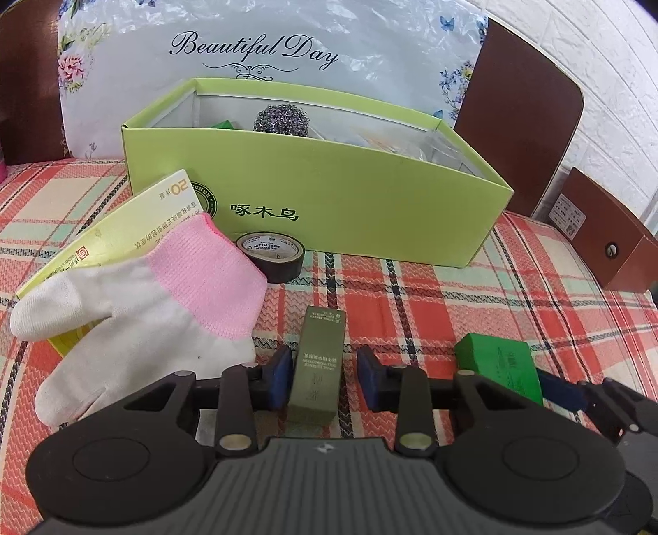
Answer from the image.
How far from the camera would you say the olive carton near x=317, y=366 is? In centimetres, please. I'd estimate 13.2cm.
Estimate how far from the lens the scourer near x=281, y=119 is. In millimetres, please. Looks like 201mm.
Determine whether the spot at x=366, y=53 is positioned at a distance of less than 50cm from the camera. yes
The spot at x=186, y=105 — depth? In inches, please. About 9.2in.
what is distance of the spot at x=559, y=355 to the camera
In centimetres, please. About 21.2cm.
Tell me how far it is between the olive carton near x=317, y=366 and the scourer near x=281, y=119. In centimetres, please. 17.3cm
